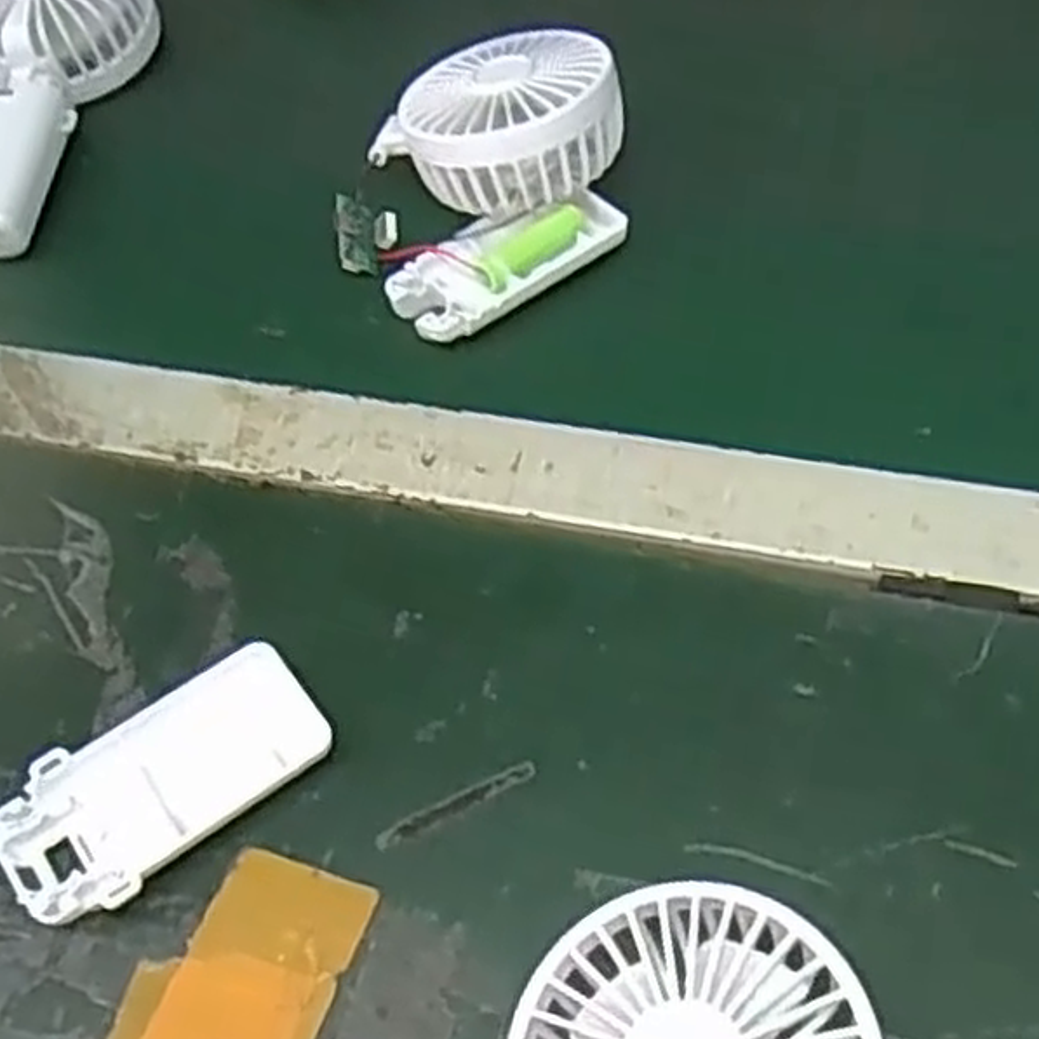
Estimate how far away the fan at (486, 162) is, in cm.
49.6
